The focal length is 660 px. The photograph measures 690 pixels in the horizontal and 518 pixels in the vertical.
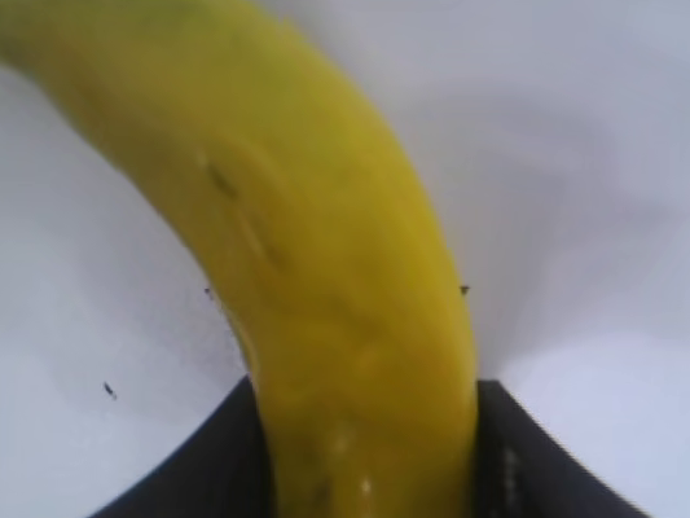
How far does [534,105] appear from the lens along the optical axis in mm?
121

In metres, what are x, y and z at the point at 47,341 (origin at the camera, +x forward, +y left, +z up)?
(0.132, 0.057, -0.016)

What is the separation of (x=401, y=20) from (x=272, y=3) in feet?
0.075

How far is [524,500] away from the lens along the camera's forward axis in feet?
0.277

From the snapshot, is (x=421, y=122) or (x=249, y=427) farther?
(x=421, y=122)

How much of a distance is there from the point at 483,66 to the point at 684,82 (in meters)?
0.037

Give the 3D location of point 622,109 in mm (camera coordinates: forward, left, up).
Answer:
(120, -51, 27)

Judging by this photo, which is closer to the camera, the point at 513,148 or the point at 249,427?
the point at 249,427

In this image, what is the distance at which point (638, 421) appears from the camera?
133mm

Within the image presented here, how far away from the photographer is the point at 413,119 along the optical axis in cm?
12.1

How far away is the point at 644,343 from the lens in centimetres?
12.9

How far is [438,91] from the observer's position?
0.395 feet

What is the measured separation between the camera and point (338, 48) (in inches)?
4.68

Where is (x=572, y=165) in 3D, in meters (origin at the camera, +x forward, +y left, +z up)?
(0.123, -0.043, 0.018)

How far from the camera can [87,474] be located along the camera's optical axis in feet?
0.451

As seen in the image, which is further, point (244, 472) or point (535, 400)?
point (535, 400)

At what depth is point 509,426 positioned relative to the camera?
9.9 centimetres

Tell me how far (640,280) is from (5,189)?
0.395 feet

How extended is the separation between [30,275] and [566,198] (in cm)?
10.2

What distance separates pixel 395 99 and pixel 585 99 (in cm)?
3.5

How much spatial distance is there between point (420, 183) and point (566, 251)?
0.032m
